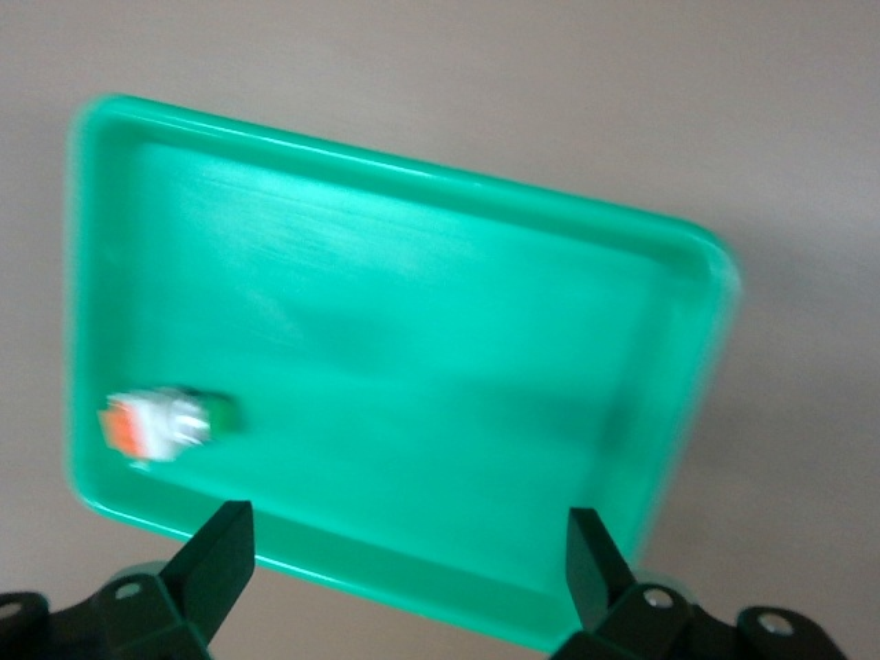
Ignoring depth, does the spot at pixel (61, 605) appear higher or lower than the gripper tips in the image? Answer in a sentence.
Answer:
In the image, the spot at pixel (61, 605) appears lower than the gripper tips.
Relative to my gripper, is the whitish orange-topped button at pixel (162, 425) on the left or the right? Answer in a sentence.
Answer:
Aligning the TCP with the whitish orange-topped button at pixel (162, 425) requires a shift to the left.
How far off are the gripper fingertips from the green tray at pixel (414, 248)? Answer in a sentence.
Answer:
The separation between the fingertips and the green tray at pixel (414, 248) measures 16.3 centimeters.
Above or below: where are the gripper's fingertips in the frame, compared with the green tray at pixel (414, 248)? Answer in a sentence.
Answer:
The gripper's fingertips appear below the green tray at pixel (414, 248) in the frame.
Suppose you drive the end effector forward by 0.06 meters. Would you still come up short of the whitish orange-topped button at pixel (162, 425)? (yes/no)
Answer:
Yes.
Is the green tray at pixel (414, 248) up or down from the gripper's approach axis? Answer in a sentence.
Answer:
In the tool frame, the vertical direction toward the green tray at pixel (414, 248) is up.
